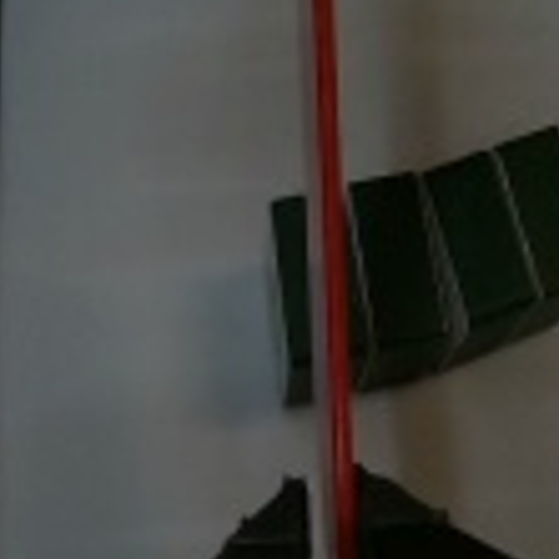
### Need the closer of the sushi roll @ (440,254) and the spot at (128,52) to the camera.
The sushi roll @ (440,254)

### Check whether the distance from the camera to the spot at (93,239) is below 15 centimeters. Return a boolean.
False

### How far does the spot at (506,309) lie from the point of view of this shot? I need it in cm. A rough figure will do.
~19 centimeters

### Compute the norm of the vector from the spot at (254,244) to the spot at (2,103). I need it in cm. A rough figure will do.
~9 centimeters

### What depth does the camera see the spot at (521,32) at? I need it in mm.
~252 millimeters

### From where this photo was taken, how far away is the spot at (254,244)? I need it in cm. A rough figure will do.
~23 centimeters

